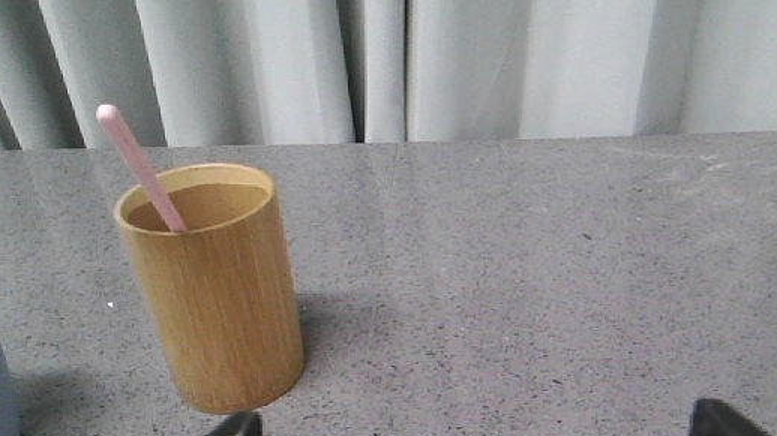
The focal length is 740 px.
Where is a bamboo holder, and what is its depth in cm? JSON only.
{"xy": [216, 279], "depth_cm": 38.9}
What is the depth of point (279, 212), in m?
0.420
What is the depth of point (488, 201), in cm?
65.6
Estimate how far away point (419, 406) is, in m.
0.448
